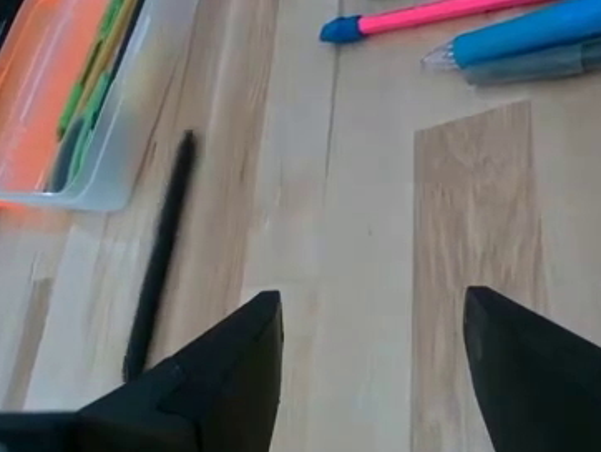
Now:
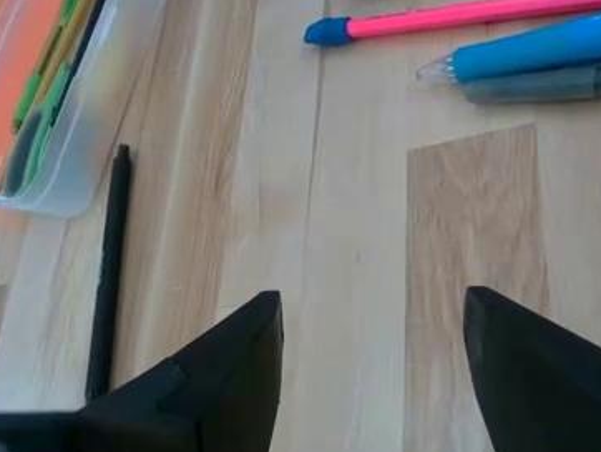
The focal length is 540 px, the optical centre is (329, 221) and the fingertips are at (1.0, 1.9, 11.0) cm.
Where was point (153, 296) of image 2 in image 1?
[184, 283]
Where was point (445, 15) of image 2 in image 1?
[448, 7]
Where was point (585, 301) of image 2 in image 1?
[576, 255]
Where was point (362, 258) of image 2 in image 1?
[373, 232]
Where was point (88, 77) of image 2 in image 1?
[125, 83]
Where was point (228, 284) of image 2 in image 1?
[250, 269]
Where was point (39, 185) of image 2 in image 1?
[81, 180]
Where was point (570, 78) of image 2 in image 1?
[560, 56]
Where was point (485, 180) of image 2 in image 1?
[485, 154]
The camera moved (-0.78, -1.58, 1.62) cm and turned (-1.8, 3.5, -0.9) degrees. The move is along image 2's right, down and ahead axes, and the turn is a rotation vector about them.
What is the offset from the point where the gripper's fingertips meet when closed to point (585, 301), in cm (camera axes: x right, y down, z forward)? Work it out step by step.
Same point in image 1: (576, 255)
Lens distortion: small
Corrected for the turn = (576, 255) rotated by (1.8, -3.5, 0.9) degrees = (536, 241)
Disparity in y = 241 - 301 = -60 px
Pixels from centre = 241 - 221 = 20 px
Depth = (focal length * move down - pixels from centre * move ahead) / disparity = (540 * (-1.58) - 20 * 1.62) / (-60) = (-853.2 - 32.4) / (-60) = -885.6 / (-60) = 14.8 cm
Right of the camera = (x - centre x) * depth / focal length = (585 - 329) * 14.8 / 540 = 7.0 cm
Down from the camera = (y - centre y) * depth / focal length = (301 - 221) * 14.8 / 540 = 2.2 cm
From the fingertips = (right, down, depth) - fingertips = (7.0, 2.2, 14.8) - (1.0, 1.9, 11.0) = (6.0, 0.3, 3.8) cm
Between the fingers? no
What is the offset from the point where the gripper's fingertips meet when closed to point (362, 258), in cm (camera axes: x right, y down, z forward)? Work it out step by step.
Same point in image 1: (373, 232)
Lens distortion: small
Corrected for the turn = (373, 232) rotated by (1.8, -3.5, 0.9) degrees = (340, 215)
Disparity in y = 215 - 258 = -43 px
Pixels from centre = 215 - 221 = -6 px
Depth = (focal length * move down - pixels from centre * move ahead) / disparity = (540 * (-1.58) - (-6) * 1.62) / (-43) = (-853.2 - (-9.72)) / (-43) = -843.48 / (-43) = 19.6 cm
Right of the camera = (x - centre x) * depth / focal length = (362 - 329) * 19.6 / 540 = 1.2 cm
Down from the camera = (y - centre y) * depth / focal length = (258 - 221) * 19.6 / 540 = 1.3 cm
From the fingertips = (right, down, depth) - fingertips = (1.2, 1.3, 19.6) - (1.0, 1.9, 11.0) = (0.2, -0.6, 8.6) cm
Between the fingers? no
